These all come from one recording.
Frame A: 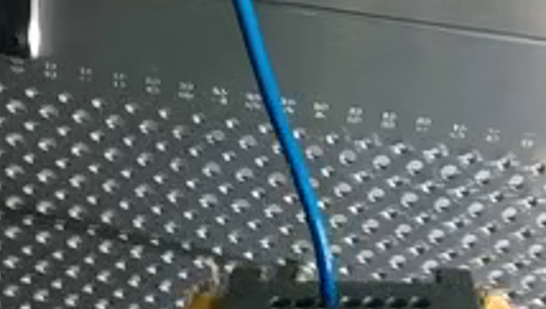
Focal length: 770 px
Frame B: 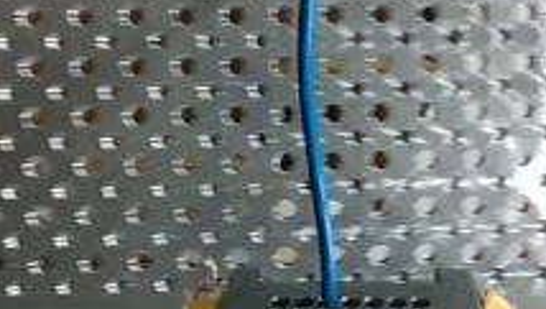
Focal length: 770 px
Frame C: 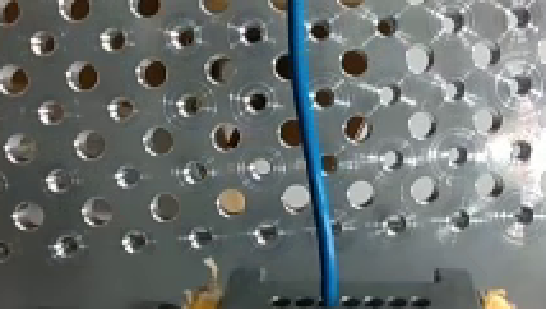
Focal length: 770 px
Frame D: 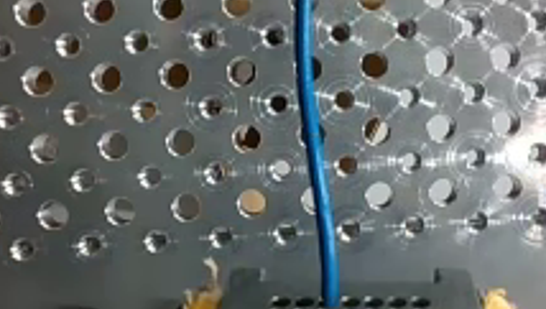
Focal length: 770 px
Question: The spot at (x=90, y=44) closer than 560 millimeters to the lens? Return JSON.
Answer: {"estimate": true}

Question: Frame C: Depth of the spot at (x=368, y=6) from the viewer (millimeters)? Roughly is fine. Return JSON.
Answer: {"estimate_mm": 231}

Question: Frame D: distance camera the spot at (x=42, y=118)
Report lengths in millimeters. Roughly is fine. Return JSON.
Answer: {"estimate_mm": 238}

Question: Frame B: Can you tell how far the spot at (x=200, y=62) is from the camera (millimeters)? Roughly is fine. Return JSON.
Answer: {"estimate_mm": 319}

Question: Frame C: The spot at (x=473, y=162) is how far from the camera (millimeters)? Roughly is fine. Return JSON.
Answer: {"estimate_mm": 233}

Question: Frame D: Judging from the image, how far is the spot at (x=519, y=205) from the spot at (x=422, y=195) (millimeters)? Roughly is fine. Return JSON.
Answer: {"estimate_mm": 31}

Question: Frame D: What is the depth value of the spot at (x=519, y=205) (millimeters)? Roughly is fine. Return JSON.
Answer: {"estimate_mm": 234}

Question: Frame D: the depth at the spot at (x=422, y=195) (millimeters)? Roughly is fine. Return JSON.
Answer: {"estimate_mm": 235}

